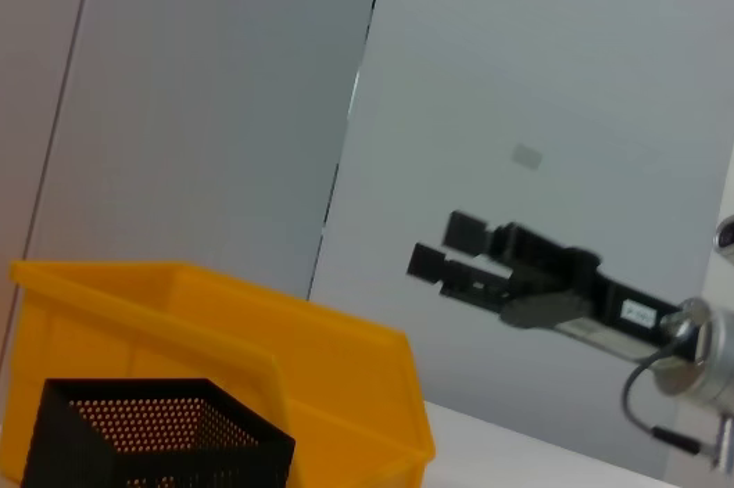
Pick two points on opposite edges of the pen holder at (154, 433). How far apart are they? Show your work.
Actual size: about 9.3 cm
Opposite edges: (32, 433), (286, 433)
Apparent size = 286 - 32 = 254 px
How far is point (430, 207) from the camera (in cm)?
90.0
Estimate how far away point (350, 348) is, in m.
0.509
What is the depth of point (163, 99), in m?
0.632
